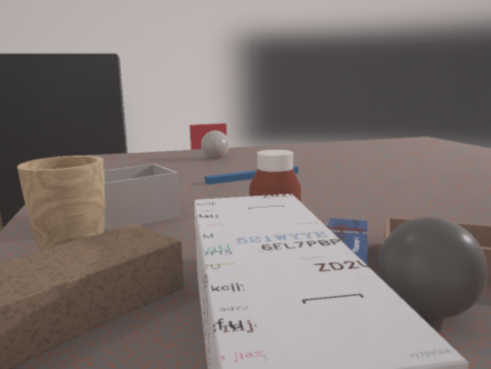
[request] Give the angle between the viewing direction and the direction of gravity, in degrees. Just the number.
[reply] 76
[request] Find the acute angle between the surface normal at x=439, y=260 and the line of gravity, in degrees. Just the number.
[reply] 61
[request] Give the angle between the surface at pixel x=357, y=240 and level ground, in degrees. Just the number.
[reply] 0
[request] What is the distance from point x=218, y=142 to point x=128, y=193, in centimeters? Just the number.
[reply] 39
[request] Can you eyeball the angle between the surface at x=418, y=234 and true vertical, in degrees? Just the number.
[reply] 55
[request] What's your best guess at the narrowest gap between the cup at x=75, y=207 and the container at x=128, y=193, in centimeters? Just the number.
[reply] 5
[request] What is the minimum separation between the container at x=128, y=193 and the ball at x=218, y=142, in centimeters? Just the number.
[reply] 29
